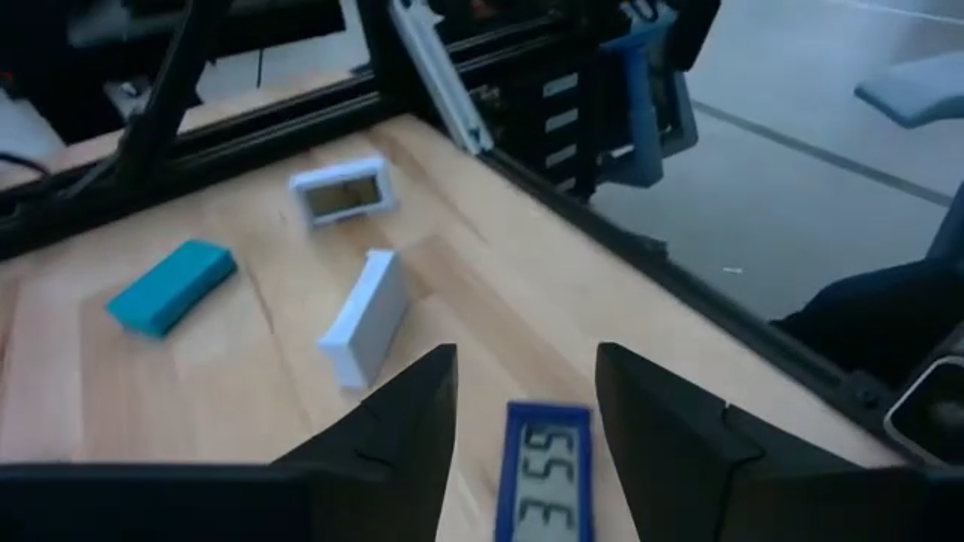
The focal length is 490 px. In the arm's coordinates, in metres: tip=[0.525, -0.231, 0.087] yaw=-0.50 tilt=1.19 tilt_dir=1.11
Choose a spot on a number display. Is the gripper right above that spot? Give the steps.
Number display: at (546, 481)
Spot straight below the gripper: (539, 519)
Error right in the picture ≈ 0.004 m
Error up in the picture ≈ 0.014 m
Picture right, in the arm's axes = (cos(yaw), sin(yaw)) = (cos(-0.50), sin(-0.50)) = (0.878, -0.479)
Picture up, in the arm's axes = (-sin(yaw), cos(yaw)) = (0.479, 0.878)
Move = error right · picture right + error up · picture up = 0.004 · (0.878, -0.479) + 0.014 · (0.479, 0.878) = (0.010, 0.010) m
Goal = tip + move = (0.525, -0.231) + (0.010, 0.010) = (0.535, -0.221) m
Distance to move = √(0.010² + 0.010²) = 0.014 m
Lined up (within 0.02 m)? 0.014 < 0.02, so yes
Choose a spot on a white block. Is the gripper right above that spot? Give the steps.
White block: at (365, 315)
Spot straight below the gripper: (539, 519)
Error right in the picture ≈ -0.071 m
Error up in the picture ≈ 0.082 m
Picture right, in the arm's axes = (cos(yaw), sin(yaw)) = (cos(-0.50), sin(-0.50)) = (0.878, -0.479)
Picture up, in the arm's axes = (-sin(yaw), cos(yaw)) = (0.479, 0.878)
Move = error right · picture right + error up · picture up = -0.071 · (0.878, -0.479) + 0.082 · (0.479, 0.878) = (-0.023, 0.106) m
Goal = tip + move = (0.525, -0.231) + (-0.023, 0.106) = (0.502, -0.125) m
Distance to move = √((-0.023)² + 0.106²) = 0.108 m
Lined up (within 0.02 m)? 0.108 ≥ 0.02, so no
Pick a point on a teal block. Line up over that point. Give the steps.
Teal block: at (170, 286)
Spot straight below the gripper: (539, 519)
Error right in the picture ≈ -0.195 m
Error up in the picture ≈ 0.128 m
Picture right, in the arm's axes = (cos(yaw), sin(yaw)) = (cos(-0.50), sin(-0.50)) = (0.878, -0.479)
Picture up, in the arm's axes = (-sin(yaw), cos(yaw)) = (0.479, 0.878)
Move = error right · picture right + error up · picture up = -0.195 · (0.878, -0.479) + 0.128 · (0.479, 0.878) = (-0.110, 0.206) m
Goal = tip + move = (0.525, -0.231) + (-0.110, 0.206) = (0.415, -0.025) m
Distance to move = √((-0.110)² + 0.206²) = 0.234 m
Lined up to begin with (within 0.02 m)? 0.234 ≥ 0.02, so no
